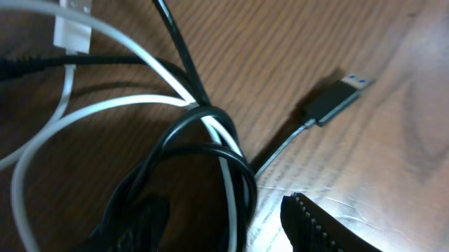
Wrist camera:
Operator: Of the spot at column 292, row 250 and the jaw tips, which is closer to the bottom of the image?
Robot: The spot at column 292, row 250 is closer to the bottom edge than the jaw tips.
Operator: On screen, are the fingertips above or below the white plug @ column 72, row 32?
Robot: In the image, the fingertips are below the white plug @ column 72, row 32.
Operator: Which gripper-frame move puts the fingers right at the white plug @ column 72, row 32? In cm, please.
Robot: Go 6.6 cm left, 6.6 cm up and 3.6 cm forward.
